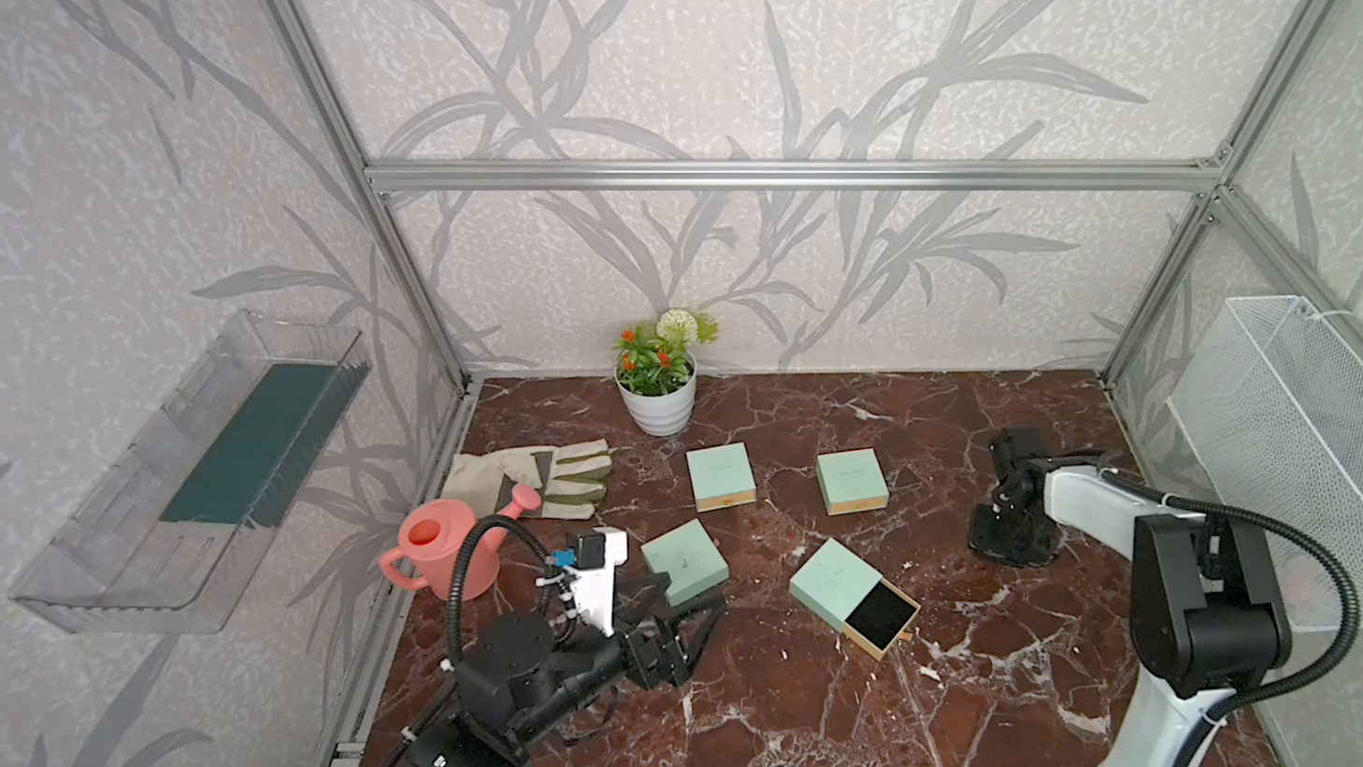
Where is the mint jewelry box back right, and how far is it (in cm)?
(853, 482), 105.5 cm
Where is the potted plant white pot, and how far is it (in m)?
(670, 412), 1.095 m
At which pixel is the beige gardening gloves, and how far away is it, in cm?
(569, 479), 107.6 cm
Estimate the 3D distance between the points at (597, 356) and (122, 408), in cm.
69.7
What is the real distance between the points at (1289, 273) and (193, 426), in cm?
123.8
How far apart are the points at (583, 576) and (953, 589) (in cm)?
57.1
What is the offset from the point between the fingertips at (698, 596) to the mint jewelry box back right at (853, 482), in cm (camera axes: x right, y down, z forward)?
20.5, -8.9, 36.8
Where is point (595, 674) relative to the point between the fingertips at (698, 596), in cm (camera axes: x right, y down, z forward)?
-8.2, 4.7, -9.0
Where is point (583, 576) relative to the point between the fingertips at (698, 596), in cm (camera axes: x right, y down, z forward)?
-9.3, -3.7, -8.6
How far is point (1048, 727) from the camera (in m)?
0.849
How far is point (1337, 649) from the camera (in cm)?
48.0
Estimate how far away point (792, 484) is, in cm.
108.6
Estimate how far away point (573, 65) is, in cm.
87.0
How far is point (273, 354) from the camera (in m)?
0.806
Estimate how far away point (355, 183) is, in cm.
94.5
